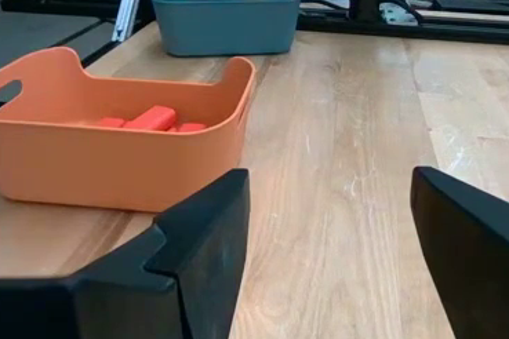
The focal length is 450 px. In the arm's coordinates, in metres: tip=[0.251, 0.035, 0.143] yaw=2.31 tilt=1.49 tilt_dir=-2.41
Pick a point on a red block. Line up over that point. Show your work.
Red block: at (157, 119)
Spot straight below the gripper: below the picture
Gap right in the picture ≈ -0.127 m
Gap up in the picture ≈ 0.259 m
Picture right, in the arm's axes = (cos(yaw), sin(yaw)) = (cos(2.31), sin(2.31)) = (-0.674, 0.739)
Picture up, in the arm's axes = (-sin(yaw), cos(yaw)) = (-0.739, -0.674)
Move = gap right * picture right + gap up * picture up = -0.127 * (-0.674, 0.739) + 0.259 * (-0.739, -0.674) = (-0.106, -0.268) m
Goal = tip + move = (0.251, 0.035) + (-0.106, -0.268) = (0.145, -0.233) m
Length of the move = sqrt((-0.106)^2 + (-0.268)^2) = 0.288 m
Already lined up (within 0.02 m)? 0.288 >= 0.02, so no
